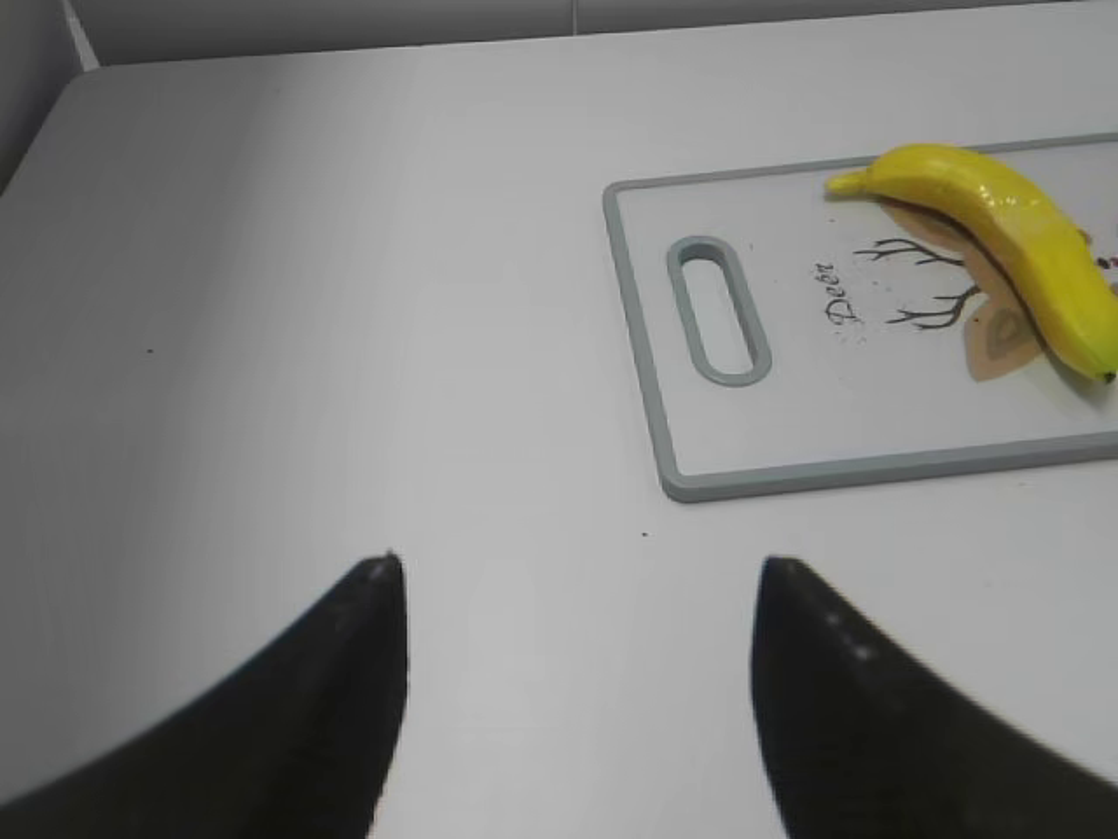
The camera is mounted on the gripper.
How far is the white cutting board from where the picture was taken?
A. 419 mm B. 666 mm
A.
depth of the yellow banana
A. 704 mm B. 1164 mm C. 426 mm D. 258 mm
C.
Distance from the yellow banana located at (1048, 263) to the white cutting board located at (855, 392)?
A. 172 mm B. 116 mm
B.
